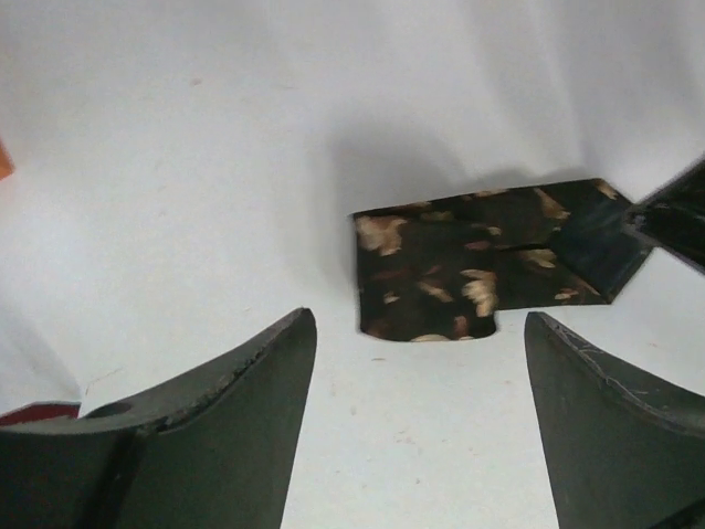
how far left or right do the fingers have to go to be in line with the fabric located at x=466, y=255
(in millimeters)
Right by 26 millimeters.
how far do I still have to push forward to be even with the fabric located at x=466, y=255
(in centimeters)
8.4 centimeters.
